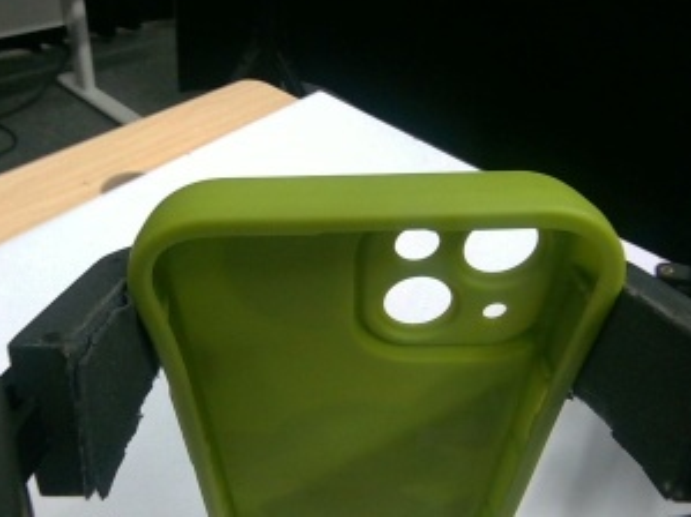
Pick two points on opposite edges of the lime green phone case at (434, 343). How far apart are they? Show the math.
Real size ≈ 7.1 cm
Edges: (153, 343), (590, 343)
Size in pixels = 590 − 153 = 437 px
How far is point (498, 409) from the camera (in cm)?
9.9
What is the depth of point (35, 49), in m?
1.961
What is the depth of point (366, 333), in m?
0.091
